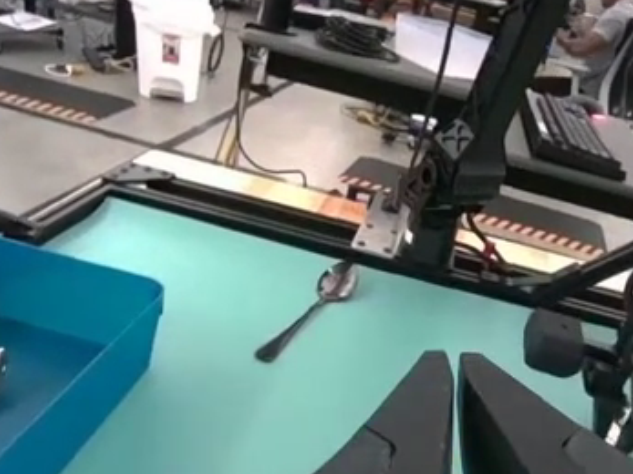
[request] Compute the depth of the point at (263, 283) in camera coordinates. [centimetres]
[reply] 59.7 centimeters.
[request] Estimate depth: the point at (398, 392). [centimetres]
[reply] 8.4 centimeters.
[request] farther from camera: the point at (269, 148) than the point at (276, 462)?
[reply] Yes.
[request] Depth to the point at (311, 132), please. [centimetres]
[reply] 376.5 centimeters.
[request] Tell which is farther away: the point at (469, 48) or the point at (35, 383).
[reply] The point at (469, 48).
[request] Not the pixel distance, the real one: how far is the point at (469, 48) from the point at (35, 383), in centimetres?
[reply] 80.0 centimeters.
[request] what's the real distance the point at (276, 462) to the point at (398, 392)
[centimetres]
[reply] 34.3 centimeters.
